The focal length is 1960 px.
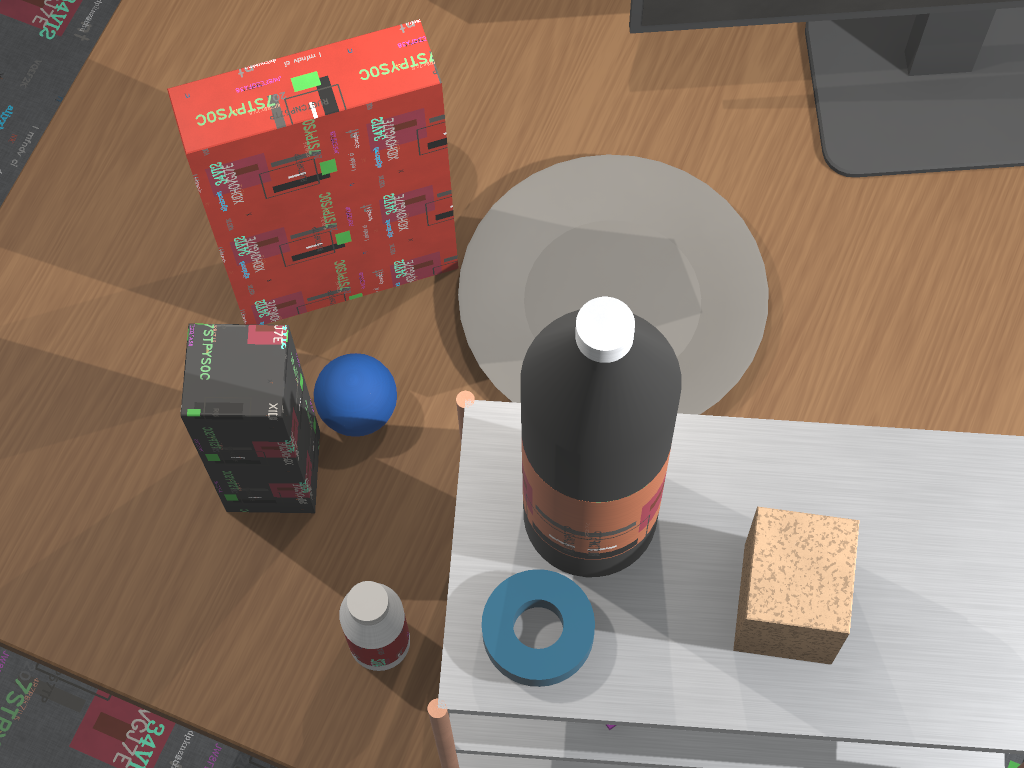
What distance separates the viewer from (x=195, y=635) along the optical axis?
1.54m

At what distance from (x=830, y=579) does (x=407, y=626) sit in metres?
0.43

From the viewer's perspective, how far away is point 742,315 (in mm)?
1617

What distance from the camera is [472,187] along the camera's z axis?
1680 millimetres

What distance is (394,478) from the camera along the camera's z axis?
1.58 metres

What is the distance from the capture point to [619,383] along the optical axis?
102.1 cm

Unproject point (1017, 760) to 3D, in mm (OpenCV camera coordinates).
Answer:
(623, 464, 2421)

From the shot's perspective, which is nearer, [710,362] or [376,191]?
[376,191]

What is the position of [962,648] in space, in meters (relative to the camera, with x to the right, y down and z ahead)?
(0.286, 0.168, 1.249)

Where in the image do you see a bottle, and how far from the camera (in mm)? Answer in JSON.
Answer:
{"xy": [375, 626], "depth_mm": 1436}

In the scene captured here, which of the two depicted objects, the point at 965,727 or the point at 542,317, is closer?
the point at 965,727

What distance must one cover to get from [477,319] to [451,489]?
0.14 meters

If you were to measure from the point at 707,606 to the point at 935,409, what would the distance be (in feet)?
1.38

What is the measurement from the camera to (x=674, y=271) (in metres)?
1.64

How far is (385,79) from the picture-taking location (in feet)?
4.49

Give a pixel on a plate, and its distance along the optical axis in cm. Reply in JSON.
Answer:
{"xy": [623, 254], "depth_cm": 165.0}

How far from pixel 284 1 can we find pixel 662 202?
1.281 ft

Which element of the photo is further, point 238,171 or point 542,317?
point 542,317

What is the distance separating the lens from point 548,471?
3.633 feet
